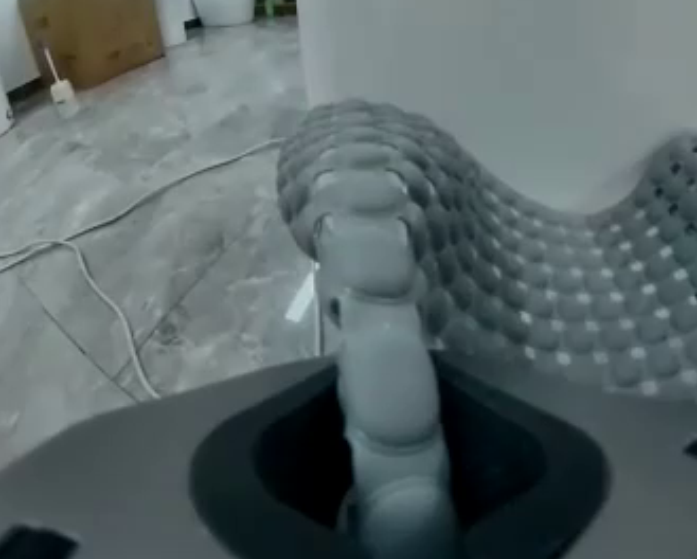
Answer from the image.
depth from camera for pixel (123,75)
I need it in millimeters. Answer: 1351mm.
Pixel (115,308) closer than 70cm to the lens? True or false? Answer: True.
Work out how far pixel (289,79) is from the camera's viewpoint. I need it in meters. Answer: 1.032m.
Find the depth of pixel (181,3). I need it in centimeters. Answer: 154.8cm.
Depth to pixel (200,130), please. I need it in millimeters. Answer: 805mm.
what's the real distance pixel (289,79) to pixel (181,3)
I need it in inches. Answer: 60.3in.
